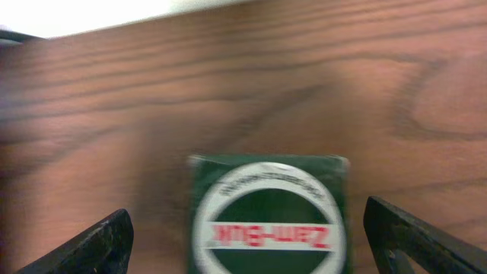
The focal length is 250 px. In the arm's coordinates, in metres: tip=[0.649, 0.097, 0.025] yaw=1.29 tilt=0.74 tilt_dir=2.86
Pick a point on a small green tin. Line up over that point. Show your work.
Small green tin: at (268, 218)
Going straight down, the gripper lands at: (240, 226)
Offset right in the picture ≈ 0.011 m
Offset up in the picture ≈ 0.003 m
Picture right, in the arm's axes = (cos(yaw), sin(yaw)) = (cos(1.29), sin(1.29)) = (0.277, 0.961)
Picture up, in the arm's axes = (-sin(yaw), cos(yaw)) = (-0.961, 0.277)
Move = offset right · picture right + offset up · picture up = 0.011 · (0.277, 0.961) + 0.003 · (-0.961, 0.277) = (0.000, 0.011) m
New position = tip + move = (0.649, 0.097) + (0.000, 0.011) = (0.649, 0.108) m
Length of the move = √(0.000² + 0.011²) = 0.011 m
Lined up to begin with (within 0.02 m)? 0.011 < 0.02, so yes
